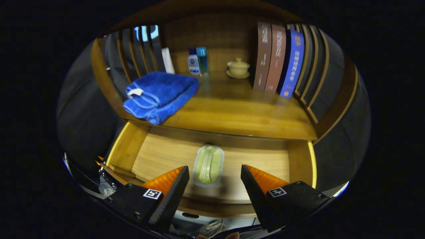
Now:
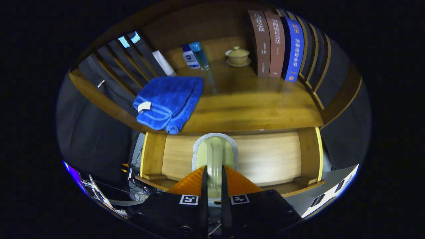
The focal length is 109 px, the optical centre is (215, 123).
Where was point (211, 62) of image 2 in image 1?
[211, 72]
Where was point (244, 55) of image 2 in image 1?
[244, 67]
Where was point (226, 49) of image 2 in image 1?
[229, 60]
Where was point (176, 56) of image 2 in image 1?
[181, 60]
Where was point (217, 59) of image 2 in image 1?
[218, 70]
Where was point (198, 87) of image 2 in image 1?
[192, 88]
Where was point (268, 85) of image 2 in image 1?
[262, 98]
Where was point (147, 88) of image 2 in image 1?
[145, 78]
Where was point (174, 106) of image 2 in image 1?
[164, 96]
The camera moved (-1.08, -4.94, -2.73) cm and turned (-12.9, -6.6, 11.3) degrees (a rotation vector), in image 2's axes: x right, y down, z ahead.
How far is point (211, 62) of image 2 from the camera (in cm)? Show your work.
In image 1: (211, 72)
Lens distortion: too large to triangulate
Depth ≈ 38.7 cm
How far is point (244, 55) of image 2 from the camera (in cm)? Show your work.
In image 1: (244, 67)
Lens distortion: too large to triangulate
Depth ≈ 26.9 cm
